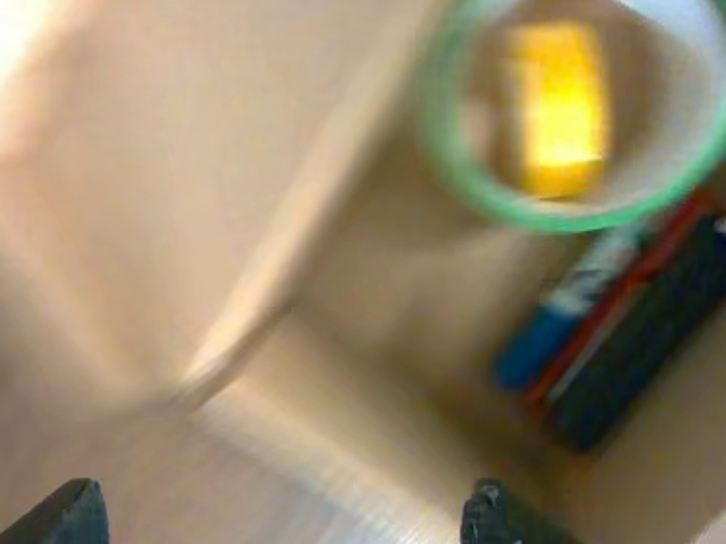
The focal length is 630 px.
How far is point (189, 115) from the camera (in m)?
0.200
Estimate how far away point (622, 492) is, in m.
0.209
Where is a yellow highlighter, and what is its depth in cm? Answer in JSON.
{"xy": [556, 49], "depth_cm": 20.1}
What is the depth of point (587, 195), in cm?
21.0
